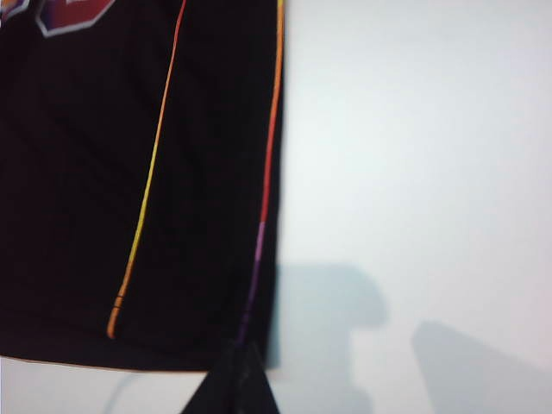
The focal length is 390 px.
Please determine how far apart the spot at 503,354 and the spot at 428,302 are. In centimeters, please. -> 3.2
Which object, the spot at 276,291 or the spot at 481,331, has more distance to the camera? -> spot at 276,291
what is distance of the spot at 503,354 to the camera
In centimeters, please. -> 15.2
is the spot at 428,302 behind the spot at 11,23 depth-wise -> no
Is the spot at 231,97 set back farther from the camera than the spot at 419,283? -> yes
